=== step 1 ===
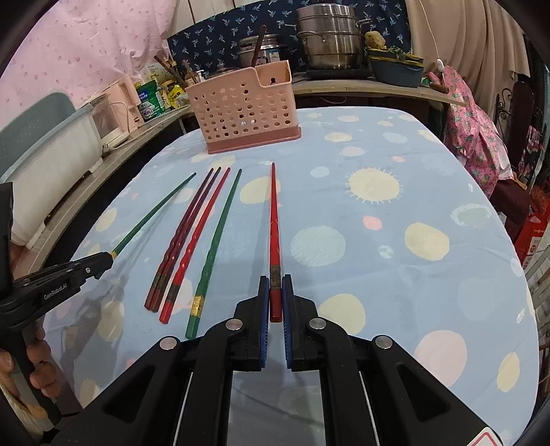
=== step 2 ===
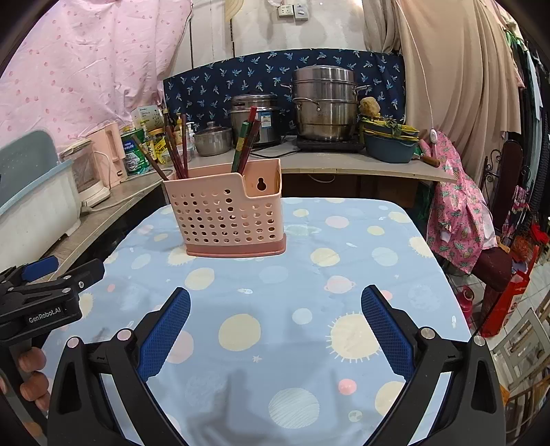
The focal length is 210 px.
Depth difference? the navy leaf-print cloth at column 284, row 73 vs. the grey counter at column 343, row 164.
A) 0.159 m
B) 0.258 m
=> B) 0.258 m
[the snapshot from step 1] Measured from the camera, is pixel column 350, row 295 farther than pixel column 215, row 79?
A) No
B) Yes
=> A) No
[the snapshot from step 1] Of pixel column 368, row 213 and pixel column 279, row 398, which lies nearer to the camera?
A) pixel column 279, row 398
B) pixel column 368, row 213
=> A) pixel column 279, row 398
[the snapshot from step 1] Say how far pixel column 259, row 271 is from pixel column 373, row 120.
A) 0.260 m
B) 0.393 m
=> B) 0.393 m
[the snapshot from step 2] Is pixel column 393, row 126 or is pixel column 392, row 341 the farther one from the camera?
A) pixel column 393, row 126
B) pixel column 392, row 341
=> A) pixel column 393, row 126
